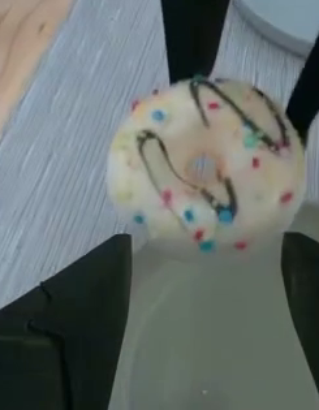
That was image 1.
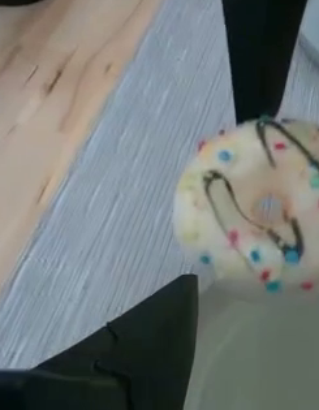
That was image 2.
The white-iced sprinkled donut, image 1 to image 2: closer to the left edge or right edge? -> right edge
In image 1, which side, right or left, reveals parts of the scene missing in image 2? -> right
